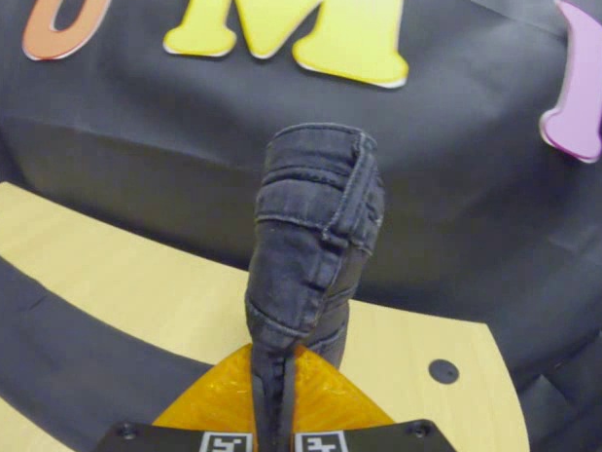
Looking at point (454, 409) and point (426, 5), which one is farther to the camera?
point (426, 5)

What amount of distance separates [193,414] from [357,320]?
349 millimetres

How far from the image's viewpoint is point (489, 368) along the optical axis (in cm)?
33.5

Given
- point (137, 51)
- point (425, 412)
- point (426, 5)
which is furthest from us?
point (137, 51)

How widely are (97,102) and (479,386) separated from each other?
0.739 metres

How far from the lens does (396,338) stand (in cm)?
37.3

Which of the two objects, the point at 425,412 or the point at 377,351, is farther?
the point at 377,351

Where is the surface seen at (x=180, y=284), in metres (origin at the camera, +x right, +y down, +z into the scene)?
(-0.159, 0.091, 0.386)

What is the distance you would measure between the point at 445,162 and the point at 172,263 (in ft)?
1.407

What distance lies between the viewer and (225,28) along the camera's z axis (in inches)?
13.42

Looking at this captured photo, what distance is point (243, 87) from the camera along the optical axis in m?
0.382

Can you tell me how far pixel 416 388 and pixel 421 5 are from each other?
1.802 feet

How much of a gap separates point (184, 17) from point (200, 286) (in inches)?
17.53

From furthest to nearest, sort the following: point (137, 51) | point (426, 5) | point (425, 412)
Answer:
point (137, 51) > point (426, 5) > point (425, 412)

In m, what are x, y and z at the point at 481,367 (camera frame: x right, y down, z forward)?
(0.255, 0.220, 0.336)

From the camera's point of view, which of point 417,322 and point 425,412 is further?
point 417,322

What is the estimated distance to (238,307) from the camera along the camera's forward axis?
374 millimetres

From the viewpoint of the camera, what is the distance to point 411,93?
0.359 meters

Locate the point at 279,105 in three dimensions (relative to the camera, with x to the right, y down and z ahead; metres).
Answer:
(-0.026, -0.181, 0.386)

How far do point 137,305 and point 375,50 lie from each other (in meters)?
0.473

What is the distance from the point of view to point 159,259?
42.7 cm

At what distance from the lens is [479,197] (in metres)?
0.425

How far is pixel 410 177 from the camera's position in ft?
1.357
